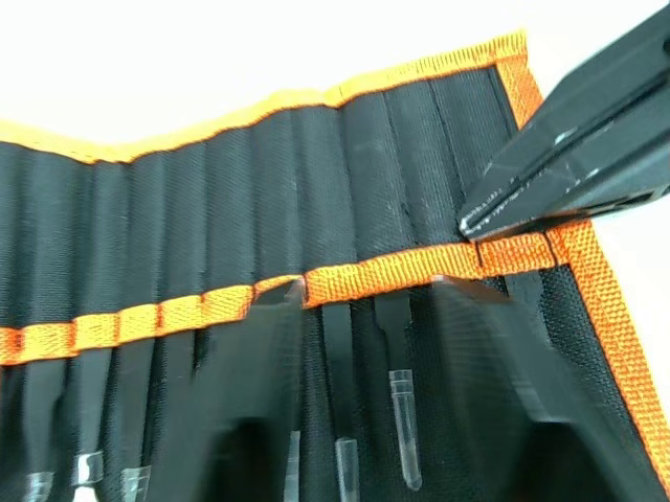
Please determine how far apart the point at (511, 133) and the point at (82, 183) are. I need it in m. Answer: 0.136 m
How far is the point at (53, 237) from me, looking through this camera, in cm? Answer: 13.0 cm
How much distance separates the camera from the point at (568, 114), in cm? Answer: 9.6 cm
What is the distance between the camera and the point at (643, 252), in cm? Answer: 10.5 cm
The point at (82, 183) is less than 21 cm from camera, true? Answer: yes
